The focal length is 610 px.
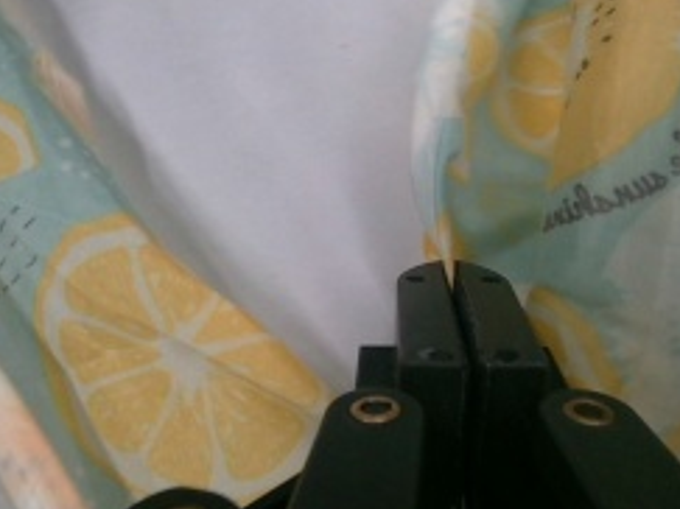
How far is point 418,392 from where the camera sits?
74 millimetres

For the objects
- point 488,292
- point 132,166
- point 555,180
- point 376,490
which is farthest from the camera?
point 132,166

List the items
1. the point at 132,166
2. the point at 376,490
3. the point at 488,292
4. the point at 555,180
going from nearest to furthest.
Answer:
the point at 376,490, the point at 488,292, the point at 555,180, the point at 132,166

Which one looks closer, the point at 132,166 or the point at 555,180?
the point at 555,180

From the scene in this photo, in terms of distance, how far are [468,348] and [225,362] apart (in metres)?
0.055

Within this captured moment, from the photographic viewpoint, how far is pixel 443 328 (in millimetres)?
81

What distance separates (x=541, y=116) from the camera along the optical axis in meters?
0.123

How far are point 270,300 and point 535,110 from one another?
2.79 inches

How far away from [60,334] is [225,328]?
3.2 centimetres

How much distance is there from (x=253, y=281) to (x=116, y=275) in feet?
0.097

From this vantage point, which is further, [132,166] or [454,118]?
[132,166]

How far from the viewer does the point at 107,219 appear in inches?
5.22

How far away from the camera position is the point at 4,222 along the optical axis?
0.436 feet

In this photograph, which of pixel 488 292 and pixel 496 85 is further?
pixel 496 85

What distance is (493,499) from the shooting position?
7.7 centimetres

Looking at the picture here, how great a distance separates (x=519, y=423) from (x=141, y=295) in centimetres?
8.1

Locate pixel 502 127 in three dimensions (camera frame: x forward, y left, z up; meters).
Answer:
(0.120, -0.033, 0.026)

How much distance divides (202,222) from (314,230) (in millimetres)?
27

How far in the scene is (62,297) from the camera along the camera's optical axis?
0.413 feet

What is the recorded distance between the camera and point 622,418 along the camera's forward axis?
6.5 centimetres

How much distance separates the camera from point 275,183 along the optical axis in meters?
0.152

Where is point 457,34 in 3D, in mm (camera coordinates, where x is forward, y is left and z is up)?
(113, -22, 41)

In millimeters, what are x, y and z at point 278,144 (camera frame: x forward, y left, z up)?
(157, 15, 28)
